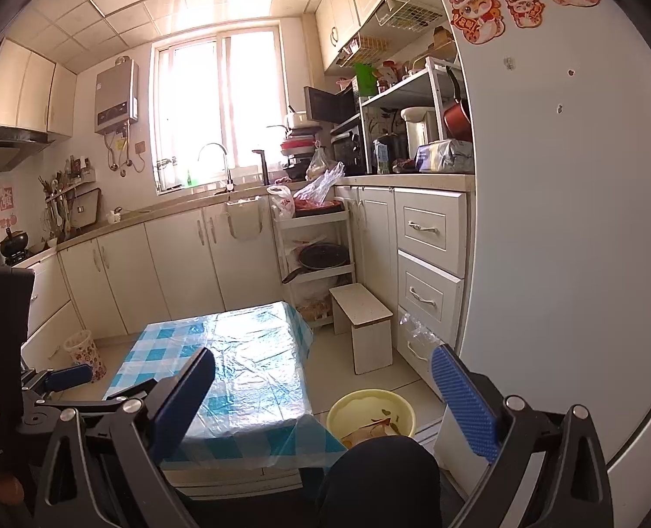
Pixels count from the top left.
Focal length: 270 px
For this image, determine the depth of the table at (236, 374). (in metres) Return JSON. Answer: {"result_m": 0.52}
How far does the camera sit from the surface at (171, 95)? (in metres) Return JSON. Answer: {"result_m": 1.54}
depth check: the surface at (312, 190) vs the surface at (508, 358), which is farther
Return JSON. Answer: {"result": "surface at (312, 190)"}
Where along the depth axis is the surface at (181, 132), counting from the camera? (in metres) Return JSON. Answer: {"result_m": 1.67}
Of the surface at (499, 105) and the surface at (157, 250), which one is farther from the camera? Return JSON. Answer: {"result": "surface at (157, 250)"}
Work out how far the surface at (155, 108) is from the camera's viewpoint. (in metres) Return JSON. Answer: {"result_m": 1.51}
